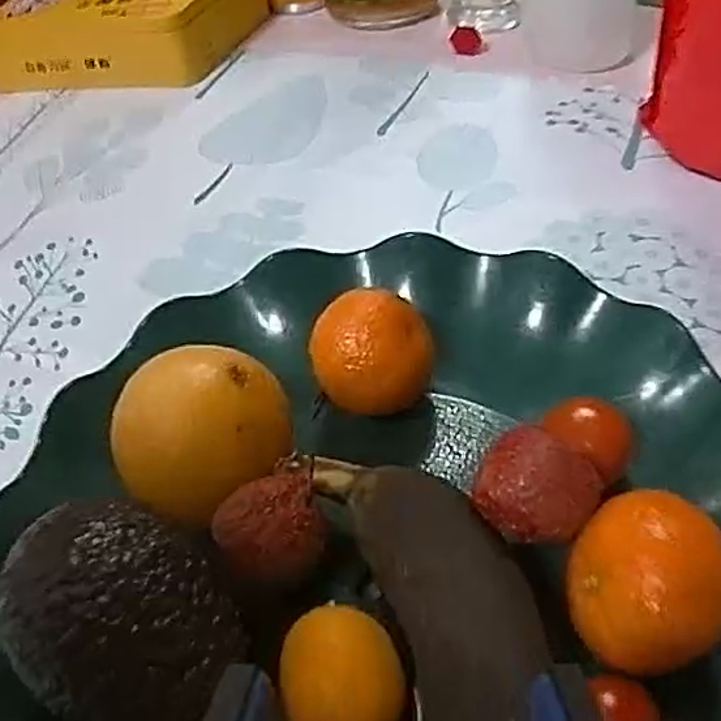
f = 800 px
- how far away is the yellow box at column 162, row 20 from the small orange at column 372, row 343
Give it in cm.
- 27.2 cm.
- width check, the small orange at column 372, row 343 vs 9 cm: is it wider
- No.
